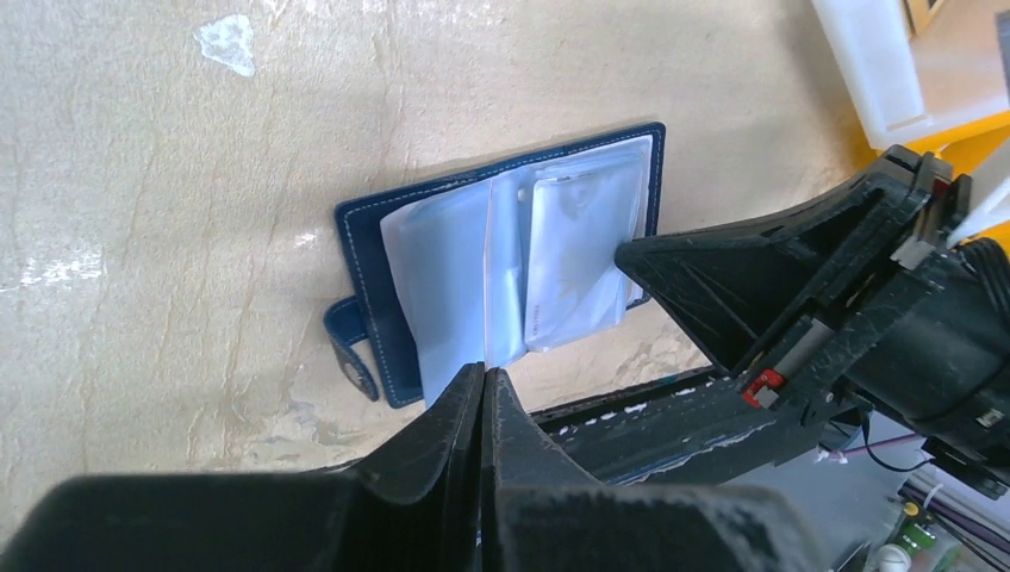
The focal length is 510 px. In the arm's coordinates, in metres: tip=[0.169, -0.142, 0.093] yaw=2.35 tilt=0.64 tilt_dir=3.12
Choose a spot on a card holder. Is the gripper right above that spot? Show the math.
Card holder: pixel (405, 292)
Spot straight below the gripper: (399, 277)
Error right in the picture ≈ 0.003 m
Error up in the picture ≈ -0.007 m
Picture right, in the arm's axes = (cos(yaw), sin(yaw)) = (cos(2.35), sin(2.35)) = (-0.703, 0.711)
Picture up, in the arm's axes = (-sin(yaw), cos(yaw)) = (-0.711, -0.703)
Move = error right × picture right + error up × picture up = 0.003 × (-0.703, 0.711) + (-0.007) × (-0.711, -0.703) = (0.003, 0.007) m
Goal = tip + move = (0.169, -0.142) + (0.003, 0.007) = (0.172, -0.135) m
Length of the move = √(0.003² + 0.007²) = 0.008 m
Lined up (within 0.02 m)? 0.008 < 0.02, so yes
